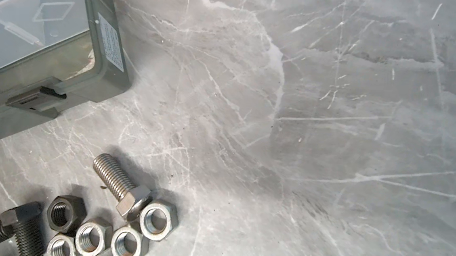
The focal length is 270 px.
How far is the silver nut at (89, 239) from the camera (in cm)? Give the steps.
True span ≈ 2.9 cm
Edges: (76, 250), (109, 224)
Span in the image = √((109 − 76)² + (250 − 224)²) = 42 px
Distance = focal length × true span ÷ span in the image = 270 × 2.9 ÷ 42 = 18.6 cm
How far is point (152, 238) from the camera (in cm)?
18.5
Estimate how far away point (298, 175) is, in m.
0.182
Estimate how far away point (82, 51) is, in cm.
23.2
